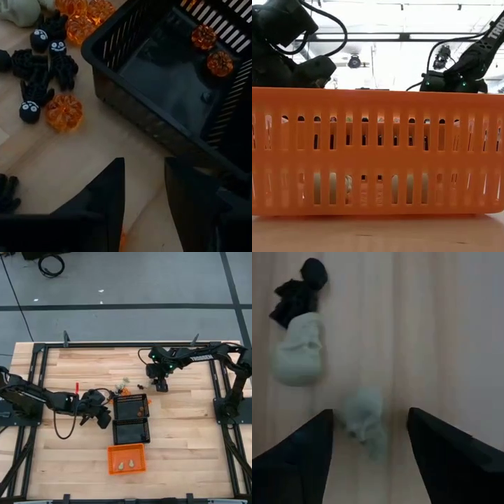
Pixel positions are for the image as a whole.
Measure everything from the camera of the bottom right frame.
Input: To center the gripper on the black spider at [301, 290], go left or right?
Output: Left for the black spider at [301, 290].
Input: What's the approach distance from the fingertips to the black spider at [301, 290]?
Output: 0.017 m more.
